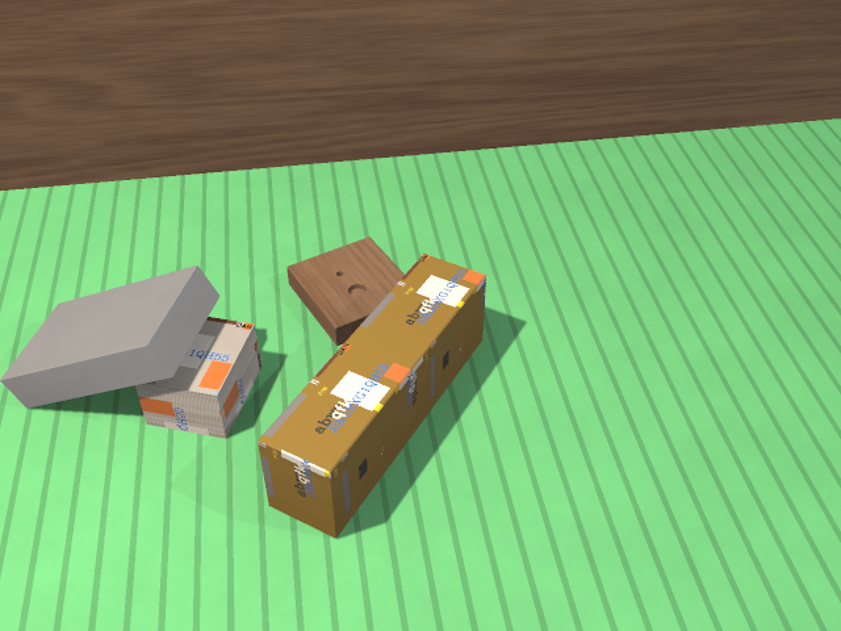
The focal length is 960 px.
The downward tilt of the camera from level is 42°.
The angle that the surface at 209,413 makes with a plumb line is 0°.
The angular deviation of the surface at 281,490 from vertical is 0°.
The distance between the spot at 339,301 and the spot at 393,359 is 0.108 m.
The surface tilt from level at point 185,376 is 0°.
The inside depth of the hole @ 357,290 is 0.004 m.
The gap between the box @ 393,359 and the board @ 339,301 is 0.006 m.
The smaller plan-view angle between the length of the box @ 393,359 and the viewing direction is 29°.
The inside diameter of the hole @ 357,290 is 0.012 m.
